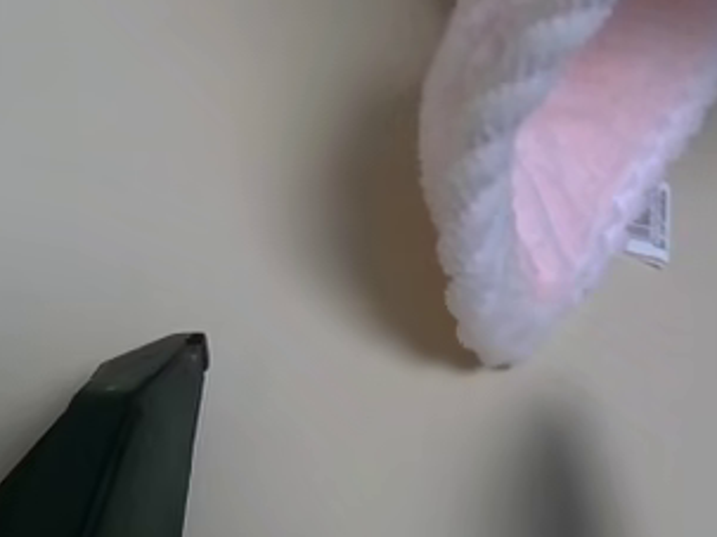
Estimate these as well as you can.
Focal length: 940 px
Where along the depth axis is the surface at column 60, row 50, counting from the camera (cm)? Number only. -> 15.9
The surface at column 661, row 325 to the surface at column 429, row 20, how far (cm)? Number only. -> 8.5
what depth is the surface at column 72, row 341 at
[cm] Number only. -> 12.9
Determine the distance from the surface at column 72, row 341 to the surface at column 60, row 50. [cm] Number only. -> 5.7
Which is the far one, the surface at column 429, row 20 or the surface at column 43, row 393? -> surface at column 429, row 20
